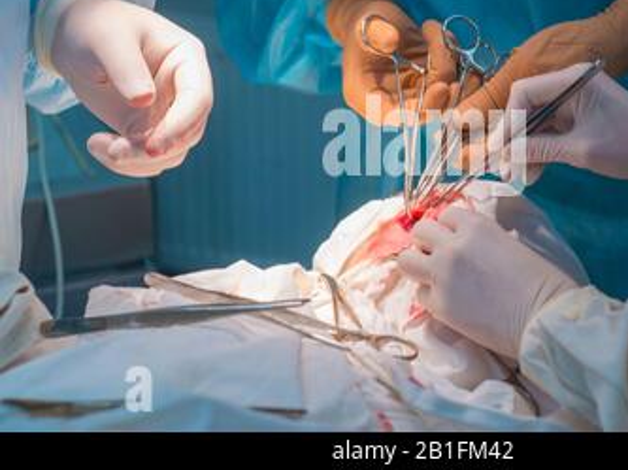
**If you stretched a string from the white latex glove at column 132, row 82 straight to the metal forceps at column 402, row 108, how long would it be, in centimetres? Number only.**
22.2

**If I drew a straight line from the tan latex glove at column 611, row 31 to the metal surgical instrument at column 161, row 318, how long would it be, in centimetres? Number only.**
40.3

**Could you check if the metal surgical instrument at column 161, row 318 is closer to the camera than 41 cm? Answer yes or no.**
no

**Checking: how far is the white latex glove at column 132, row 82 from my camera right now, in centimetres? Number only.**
108.5

